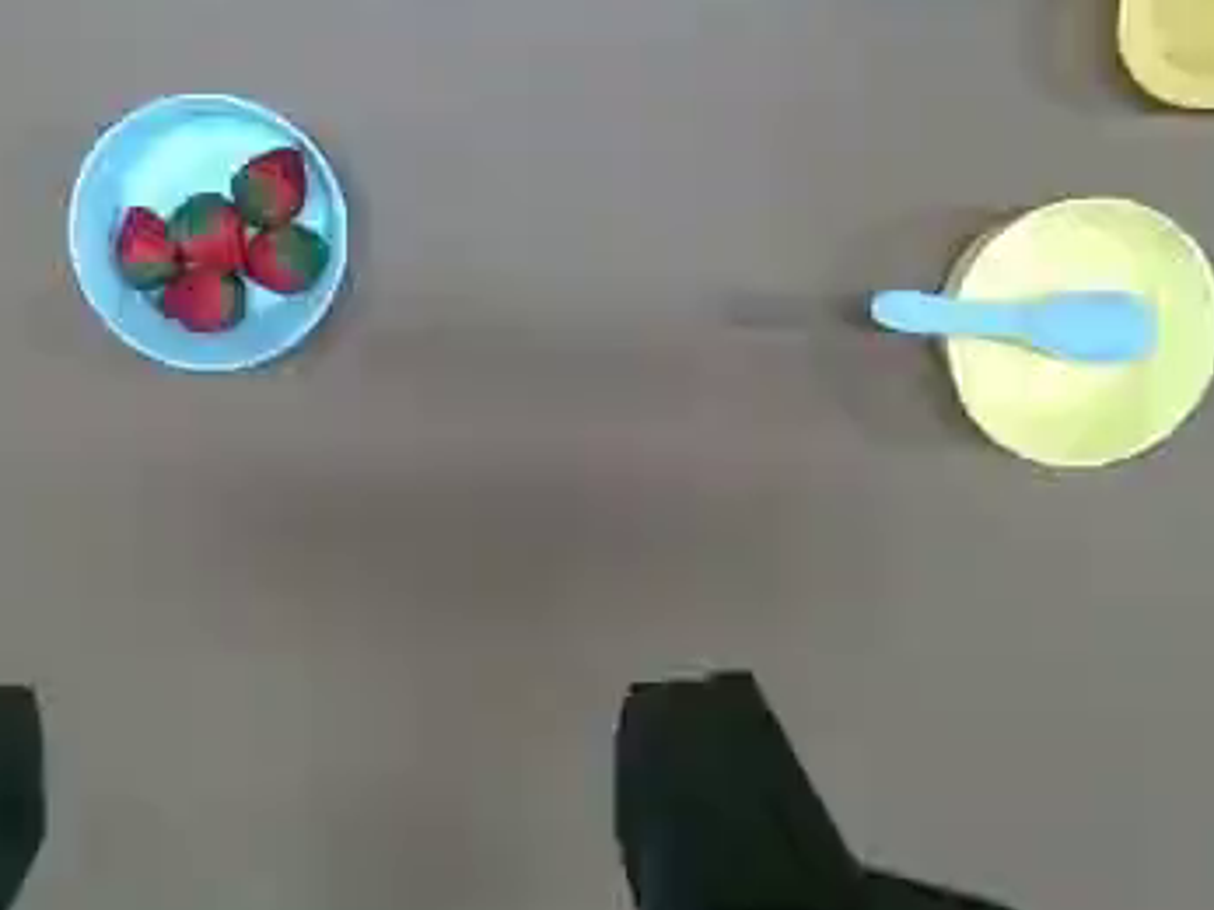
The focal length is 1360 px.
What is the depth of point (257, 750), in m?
0.67
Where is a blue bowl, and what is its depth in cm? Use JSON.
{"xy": [96, 180], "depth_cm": 58.5}
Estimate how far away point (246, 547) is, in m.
0.65
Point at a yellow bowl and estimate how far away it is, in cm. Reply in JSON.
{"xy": [1117, 414], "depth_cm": 59.9}
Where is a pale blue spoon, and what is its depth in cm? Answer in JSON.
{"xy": [1012, 320], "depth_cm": 58.6}
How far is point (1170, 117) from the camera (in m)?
0.61
